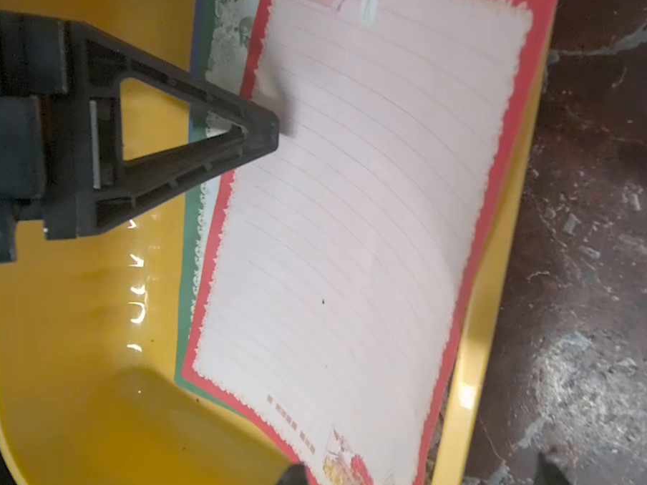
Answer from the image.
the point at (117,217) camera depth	188 mm.
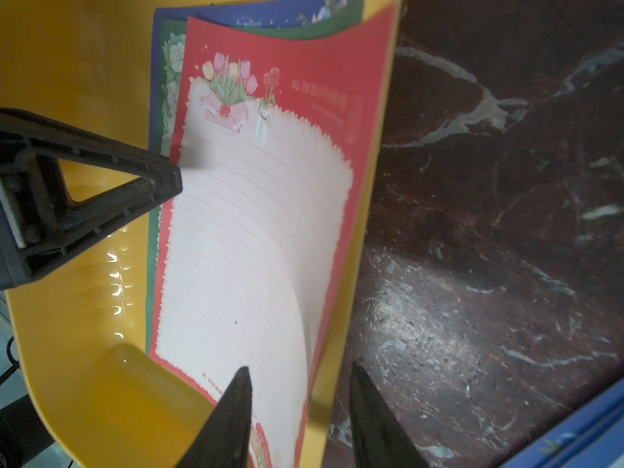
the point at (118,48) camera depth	175 mm.
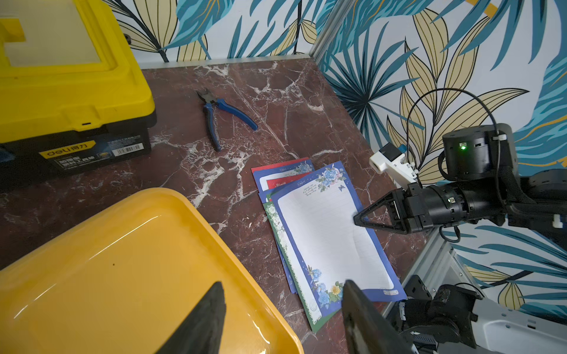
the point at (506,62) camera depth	433 mm.
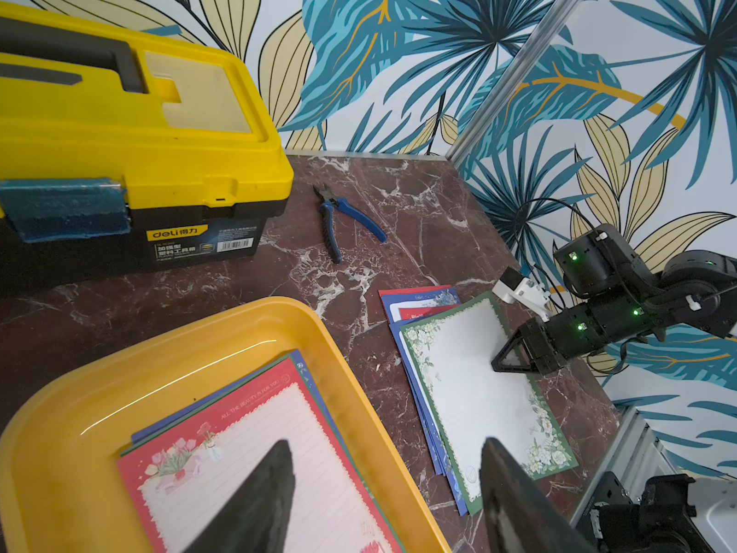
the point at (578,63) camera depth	628 mm.
